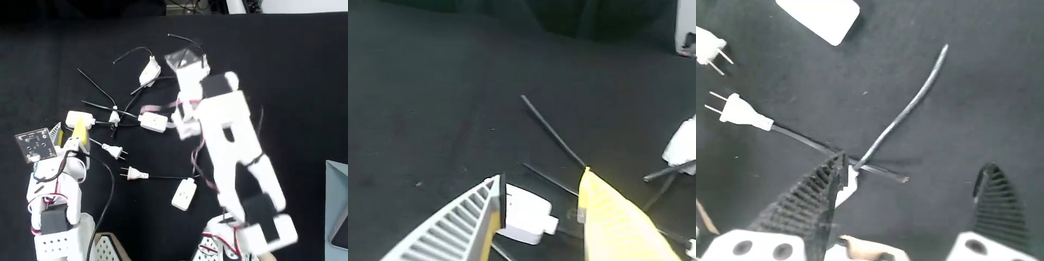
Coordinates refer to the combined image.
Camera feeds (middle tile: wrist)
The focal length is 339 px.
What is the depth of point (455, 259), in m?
0.088
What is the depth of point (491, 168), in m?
0.273
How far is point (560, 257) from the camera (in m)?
0.229
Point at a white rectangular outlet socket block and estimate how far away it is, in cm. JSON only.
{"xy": [528, 219], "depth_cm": 22.5}
